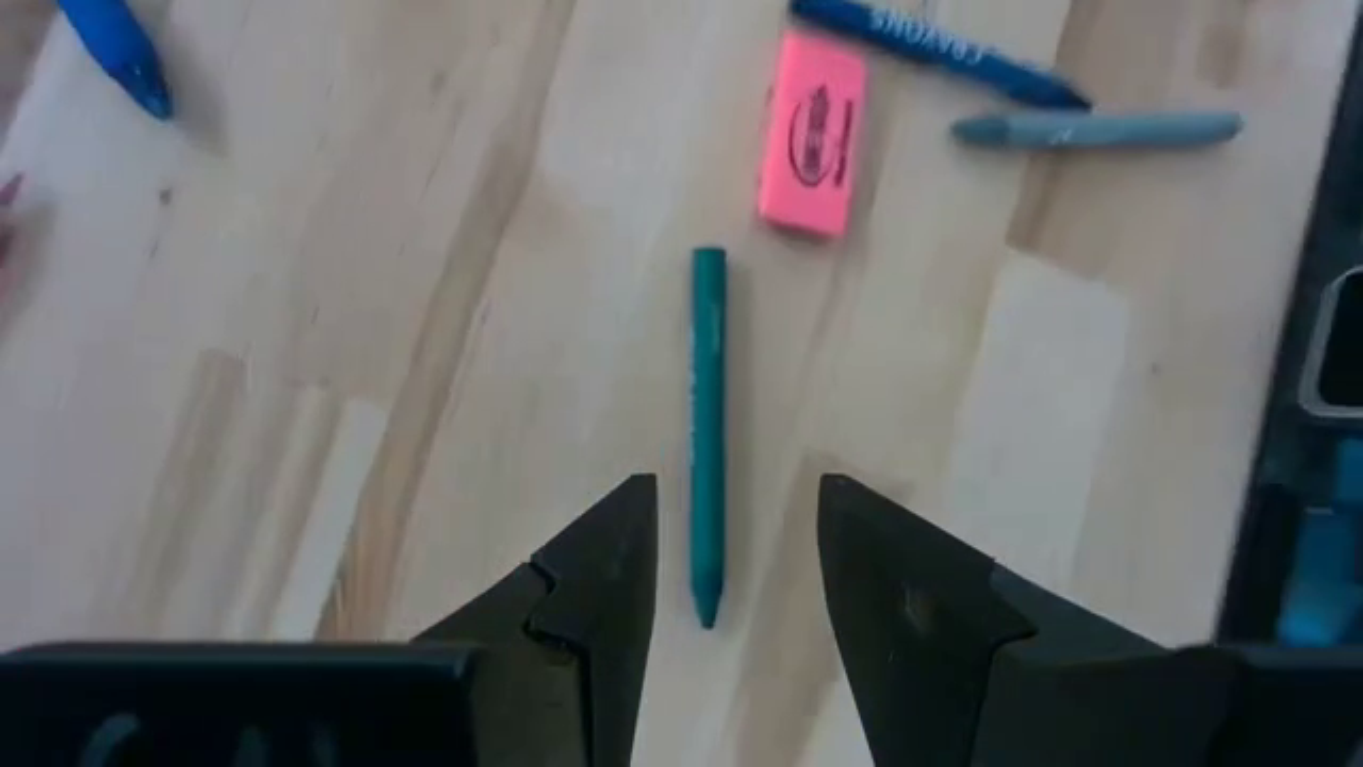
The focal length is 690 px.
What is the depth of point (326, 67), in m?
0.151
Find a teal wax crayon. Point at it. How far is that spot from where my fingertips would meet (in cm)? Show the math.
Where the fingertips would meet: pixel (750, 510), depth ≈ 11.0 cm
Teal wax crayon: pixel (708, 433), depth ≈ 16.1 cm
Forward = object depth - fingertip depth = 16.1 - 11.0 = 5.1 cm
Right of the fingertips ≈ -0.5 cm
Down from the fingertips ≈ -0.9 cm
Straight-line distance = √(forward² + right² + down²) = √(5.1² + (-0.5)² + (-0.9)²) = 5.2 cm
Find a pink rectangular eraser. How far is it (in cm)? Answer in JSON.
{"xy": [812, 156], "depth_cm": 17.1}
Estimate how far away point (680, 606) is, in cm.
16.4
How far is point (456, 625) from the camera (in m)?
0.062
